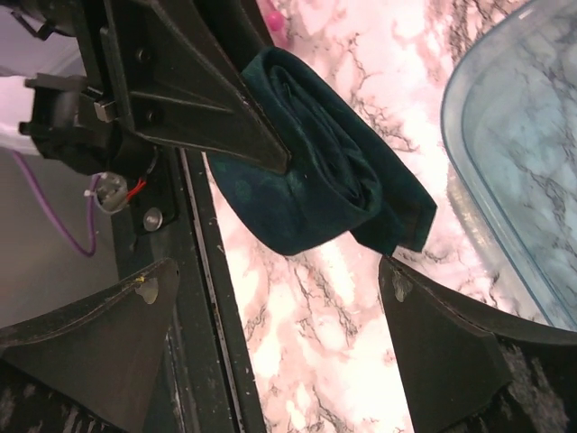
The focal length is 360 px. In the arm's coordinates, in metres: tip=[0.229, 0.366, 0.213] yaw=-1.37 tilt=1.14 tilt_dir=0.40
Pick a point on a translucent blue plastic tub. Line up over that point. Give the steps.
Translucent blue plastic tub: at (509, 103)
Where the gripper would land: (370, 283)
Error right in the image ≈ 0.130 m
Error up in the image ≈ 0.149 m
Image right, in the arm's axes = (cos(yaw), sin(yaw)) = (cos(-1.37), sin(-1.37)) = (0.199, -0.980)
Image up, in the arm's axes = (-sin(yaw), cos(yaw)) = (0.980, 0.199)
Move = error right × image right + error up × image up = 0.130 × (0.199, -0.980) + 0.149 × (0.980, 0.199) = (0.172, -0.098) m
New position = tip + move = (0.229, 0.366) + (0.172, -0.098) = (0.401, 0.268) m
Distance to move = √(0.172² + (-0.098)²) = 0.198 m
Lined up already (within 0.02 m)? 0.198 ≥ 0.02, so no
